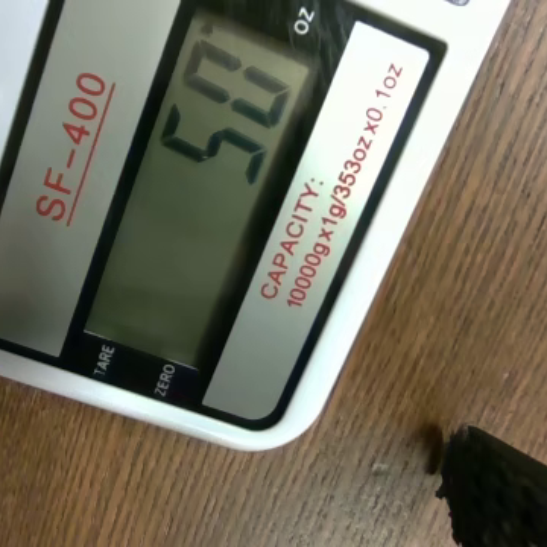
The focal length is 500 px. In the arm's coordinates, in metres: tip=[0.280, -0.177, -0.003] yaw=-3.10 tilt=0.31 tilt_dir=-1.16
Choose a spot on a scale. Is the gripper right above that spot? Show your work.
Scale: at (88, 189)
Spot straight below the gripper: (222, 432)
Offset right in the image: about -0.018 m
Offset up in the image: about 0.050 m
Image right, in the arm's axes = (cos(yaw), sin(yaw)) = (cos(-3.10), sin(-3.10)) = (-0.999, -0.042)
Image up, in the arm's axes = (-sin(yaw), cos(yaw)) = (0.042, -0.999)
Move = offset right * image right + offset up * image up = -0.018 * (-0.999, -0.042) + 0.050 * (0.042, -0.999) = (0.020, -0.049) m
Goal = tip + move = (0.280, -0.177) + (0.020, -0.049) = (0.300, -0.226) m
Distance to move = sqrt(0.020^2 + (-0.049)^2) = 0.053 m
Lined up (within 0.02 m)? 0.053 >= 0.02, so no
